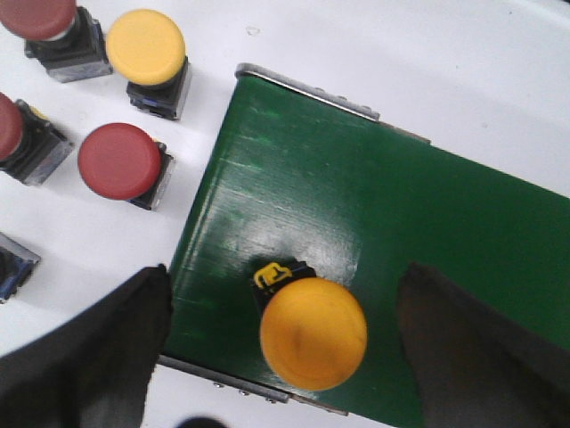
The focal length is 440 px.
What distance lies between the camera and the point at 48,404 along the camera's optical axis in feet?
0.21

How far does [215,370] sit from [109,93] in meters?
0.19

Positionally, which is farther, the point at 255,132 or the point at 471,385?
the point at 255,132

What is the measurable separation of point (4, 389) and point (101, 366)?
2.0 centimetres

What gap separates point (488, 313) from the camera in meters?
0.09

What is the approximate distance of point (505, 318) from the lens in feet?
0.28

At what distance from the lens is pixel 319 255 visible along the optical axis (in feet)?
0.76

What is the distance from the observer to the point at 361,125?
23.9 cm

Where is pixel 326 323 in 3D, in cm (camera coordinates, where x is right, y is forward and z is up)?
(1.5, 16.5, -4.9)

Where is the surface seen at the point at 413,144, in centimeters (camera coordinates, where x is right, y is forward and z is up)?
(7.1, 24.2, 2.7)

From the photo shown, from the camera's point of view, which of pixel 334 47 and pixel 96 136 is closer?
pixel 96 136

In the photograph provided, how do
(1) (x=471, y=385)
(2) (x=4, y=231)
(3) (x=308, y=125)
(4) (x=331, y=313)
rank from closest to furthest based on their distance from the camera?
1. (1) (x=471, y=385)
2. (4) (x=331, y=313)
3. (3) (x=308, y=125)
4. (2) (x=4, y=231)

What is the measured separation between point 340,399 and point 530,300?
119 mm

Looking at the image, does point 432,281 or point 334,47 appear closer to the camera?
point 432,281

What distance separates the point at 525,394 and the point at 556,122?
32.6 centimetres

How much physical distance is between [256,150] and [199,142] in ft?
0.26

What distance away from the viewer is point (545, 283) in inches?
9.71

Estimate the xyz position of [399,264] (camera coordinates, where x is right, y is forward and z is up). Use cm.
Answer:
(6.1, 23.7, -3.8)

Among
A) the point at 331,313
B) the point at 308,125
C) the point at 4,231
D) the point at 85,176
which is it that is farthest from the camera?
the point at 4,231

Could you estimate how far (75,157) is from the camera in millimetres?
284

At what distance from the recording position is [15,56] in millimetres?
283

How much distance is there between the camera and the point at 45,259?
27.7 cm
